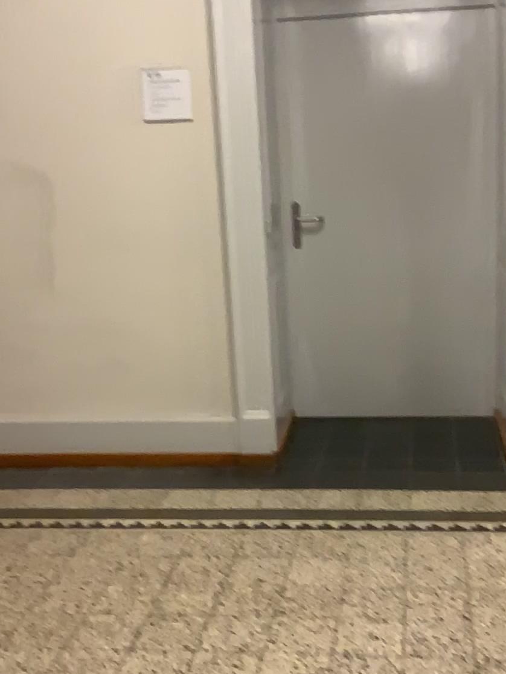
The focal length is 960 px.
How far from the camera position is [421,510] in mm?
3716

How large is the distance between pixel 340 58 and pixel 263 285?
3.91ft

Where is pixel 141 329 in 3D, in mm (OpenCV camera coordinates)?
(-495, -32, 4314)

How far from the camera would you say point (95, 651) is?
9.42 ft

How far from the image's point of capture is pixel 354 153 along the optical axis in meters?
4.60

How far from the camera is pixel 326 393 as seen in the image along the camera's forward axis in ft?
16.1

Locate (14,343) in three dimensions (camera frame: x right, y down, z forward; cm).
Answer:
(-108, 3, 443)

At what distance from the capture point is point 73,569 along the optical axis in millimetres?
3411

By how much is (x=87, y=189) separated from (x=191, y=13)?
0.88m

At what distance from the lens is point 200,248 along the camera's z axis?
4.18 meters

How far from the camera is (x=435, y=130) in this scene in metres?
4.51

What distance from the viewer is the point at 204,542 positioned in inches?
141

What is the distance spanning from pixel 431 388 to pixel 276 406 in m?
0.90

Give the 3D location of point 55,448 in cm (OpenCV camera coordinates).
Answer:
(-91, 51, 450)

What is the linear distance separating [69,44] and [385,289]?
1868 mm

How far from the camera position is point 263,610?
305cm
